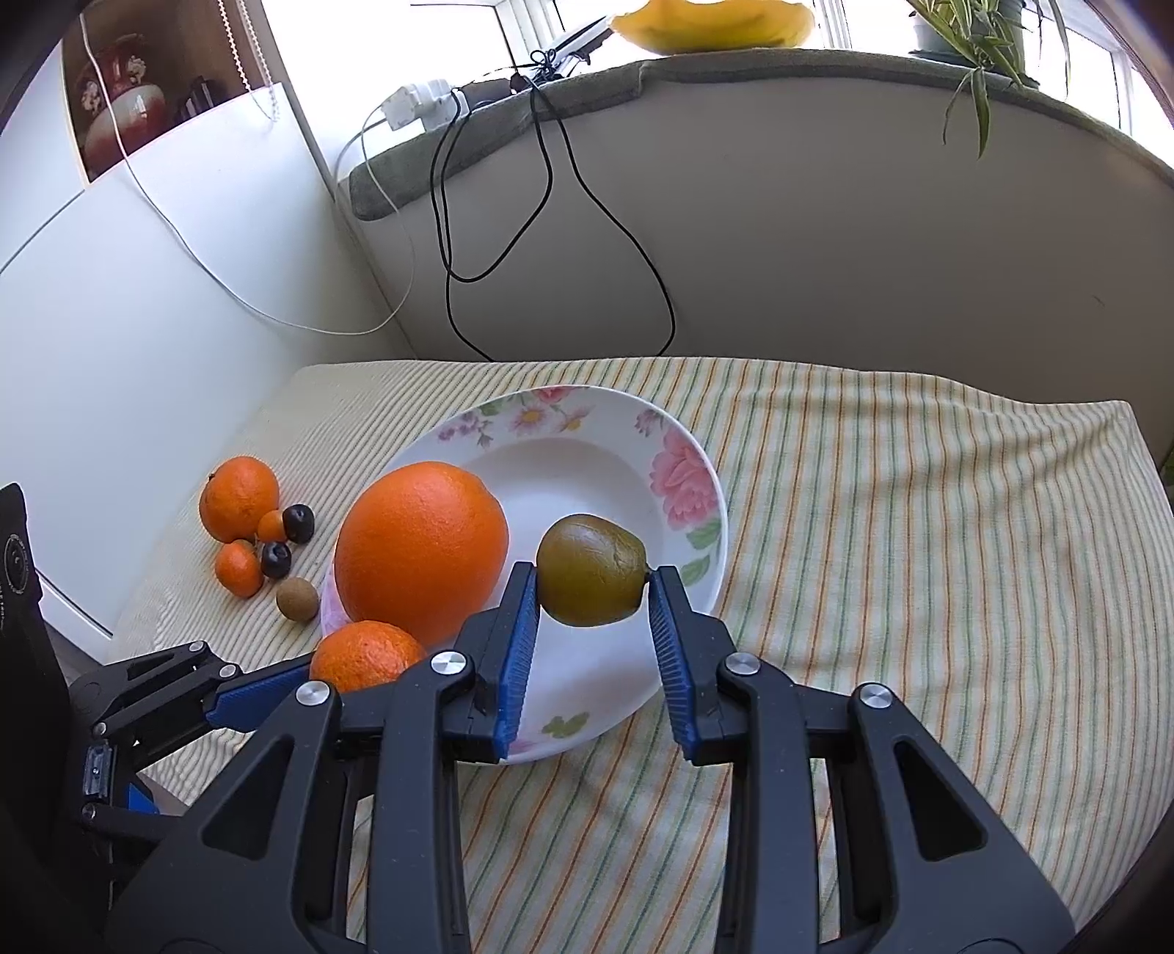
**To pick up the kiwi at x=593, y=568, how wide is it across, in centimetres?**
roughly 2.9 centimetres

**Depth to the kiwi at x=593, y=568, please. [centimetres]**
roughly 11.1 centimetres

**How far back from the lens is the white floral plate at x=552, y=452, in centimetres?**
roughly 22.1 centimetres

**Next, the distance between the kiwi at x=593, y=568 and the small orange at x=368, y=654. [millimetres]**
roughly 66 millimetres

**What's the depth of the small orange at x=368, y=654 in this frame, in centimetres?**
roughly 10.4 centimetres

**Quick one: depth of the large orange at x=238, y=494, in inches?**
roughly 10.0 inches

